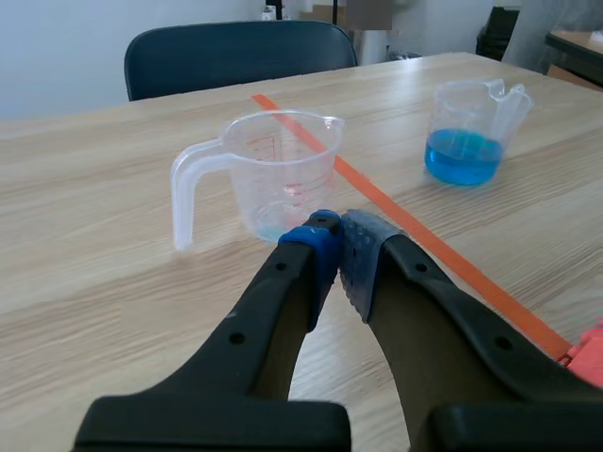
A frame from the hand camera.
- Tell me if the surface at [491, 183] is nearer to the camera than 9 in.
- Nope
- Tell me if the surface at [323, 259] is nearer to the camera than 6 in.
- Yep
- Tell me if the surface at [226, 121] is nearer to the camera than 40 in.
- Yep
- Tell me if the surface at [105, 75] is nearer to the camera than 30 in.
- Nope
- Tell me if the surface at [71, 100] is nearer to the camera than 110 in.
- Yep
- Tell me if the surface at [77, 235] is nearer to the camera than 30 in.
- Yep
